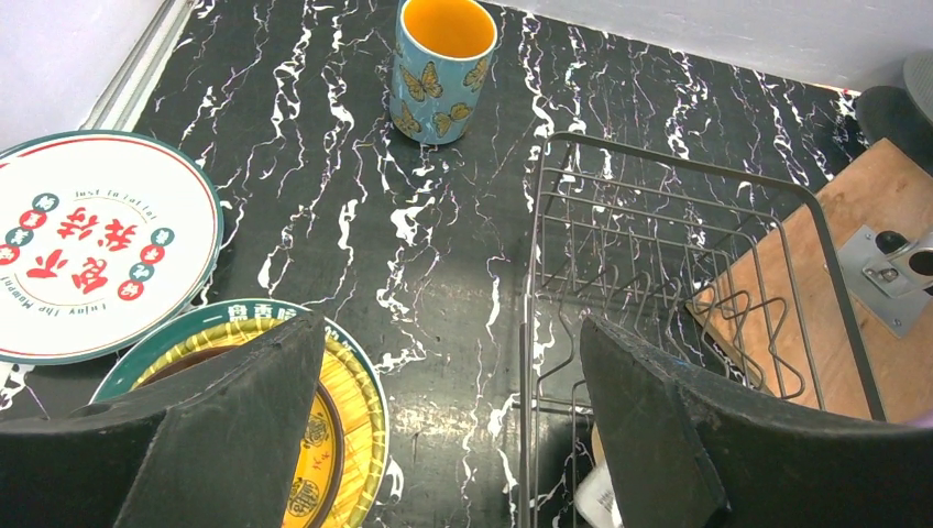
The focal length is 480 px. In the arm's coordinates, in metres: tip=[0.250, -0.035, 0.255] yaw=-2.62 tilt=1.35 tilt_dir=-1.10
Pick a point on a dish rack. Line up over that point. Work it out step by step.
Dish rack: pixel (649, 217)
Spot straight below the gripper: (392, 429)
Error right in the picture ≈ 0.245 m
Error up in the picture ≈ 0.211 m
Picture right, in the arm's axes = (cos(yaw), sin(yaw)) = (cos(-2.62), sin(-2.62)) = (-0.867, -0.498)
Picture up, in the arm's axes = (-sin(yaw), cos(yaw)) = (0.498, -0.867)
Move = error right × picture right + error up × picture up = 0.245 × (-0.867, -0.498) + 0.211 × (0.498, -0.867) = (-0.107, -0.305) m
Target = tip + move = (0.250, -0.035) + (-0.107, -0.305) = (0.143, -0.340) m
Distance to move = √((-0.107)² + (-0.305)²) = 0.323 m
Lined up already (within 0.02 m)? 0.323 ≥ 0.02, so no
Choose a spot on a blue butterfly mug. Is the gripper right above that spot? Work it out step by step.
Blue butterfly mug: pixel (445, 28)
Spot straight below the gripper: (392, 429)
Error right in the picture ≈ 0.022 m
Error up in the picture ≈ 0.347 m
Picture right, in the arm's axes = (cos(yaw), sin(yaw)) = (cos(-2.62), sin(-2.62)) = (-0.867, -0.498)
Picture up, in the arm's axes = (-sin(yaw), cos(yaw)) = (0.498, -0.867)
Move = error right × picture right + error up × picture up = 0.022 × (-0.867, -0.498) + 0.347 × (0.498, -0.867) = (0.154, -0.312) m
Target = tip + move = (0.250, -0.035) + (0.154, -0.312) = (0.404, -0.347) m
Distance to move = √(0.154² + (-0.312)²) = 0.348 m
Lined up (within 0.02 m)? 0.348 ≥ 0.02, so no
